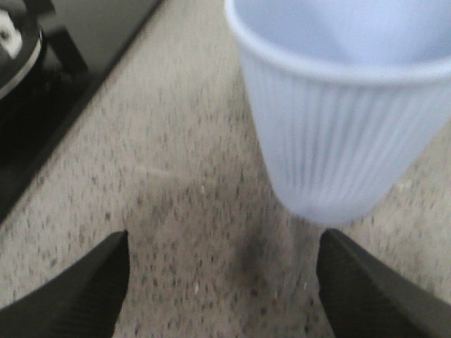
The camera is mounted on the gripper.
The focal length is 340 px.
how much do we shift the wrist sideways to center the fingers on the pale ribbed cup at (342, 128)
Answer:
right by 0.032 meters
